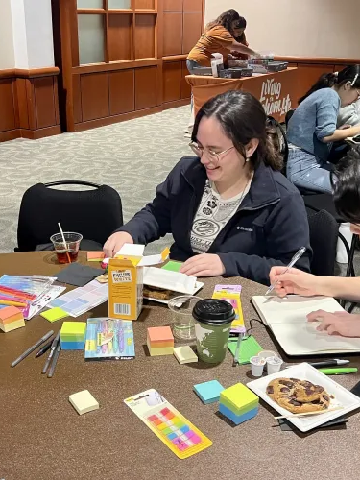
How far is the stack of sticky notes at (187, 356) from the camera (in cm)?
137.5
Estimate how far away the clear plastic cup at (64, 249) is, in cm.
196.5
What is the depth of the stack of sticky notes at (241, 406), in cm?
116.4
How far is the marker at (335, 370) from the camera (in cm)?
132.4
